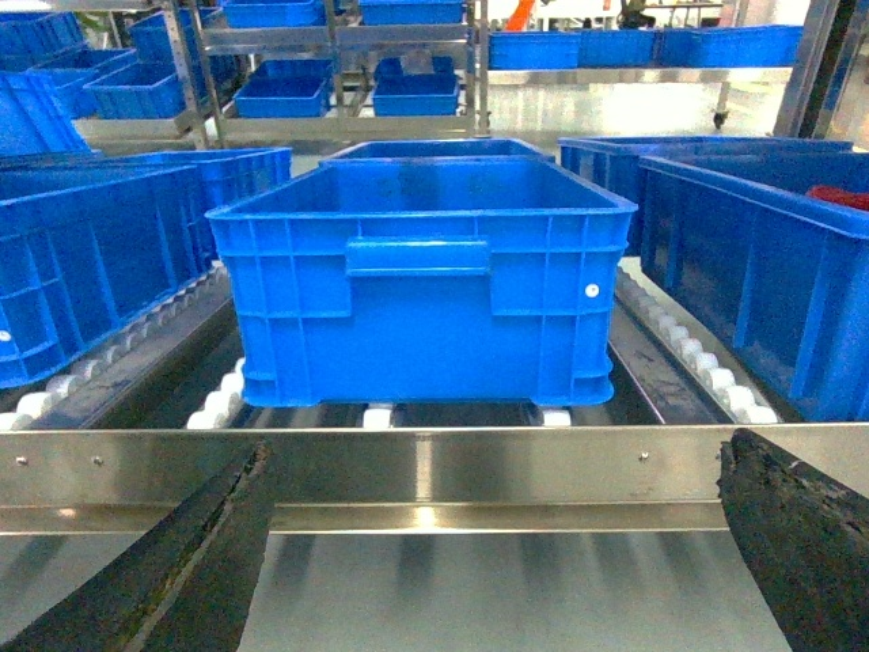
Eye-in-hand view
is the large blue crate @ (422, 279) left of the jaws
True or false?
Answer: True.
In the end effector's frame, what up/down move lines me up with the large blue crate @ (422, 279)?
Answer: Down by 9.1 cm.
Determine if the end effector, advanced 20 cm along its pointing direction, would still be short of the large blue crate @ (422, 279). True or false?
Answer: True.
